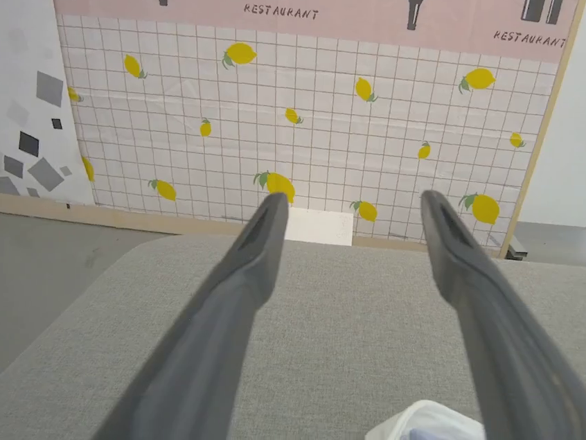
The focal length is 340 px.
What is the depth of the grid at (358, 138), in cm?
93.2
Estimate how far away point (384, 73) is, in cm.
84.6
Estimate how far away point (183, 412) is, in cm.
5.4
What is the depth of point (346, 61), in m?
0.837
